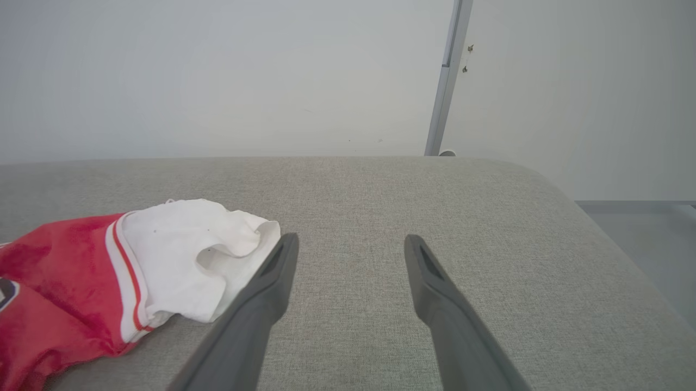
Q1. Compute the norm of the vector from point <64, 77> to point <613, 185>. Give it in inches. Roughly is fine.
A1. 51

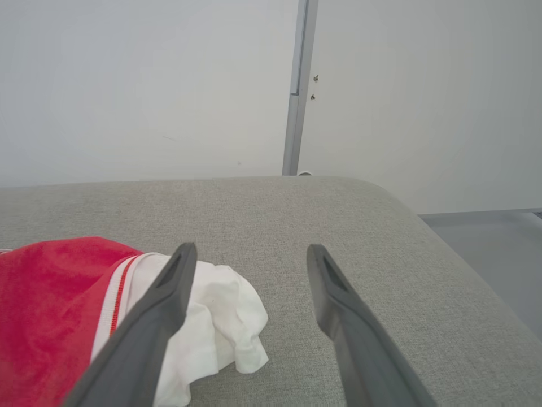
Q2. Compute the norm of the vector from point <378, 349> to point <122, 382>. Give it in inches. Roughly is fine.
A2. 2

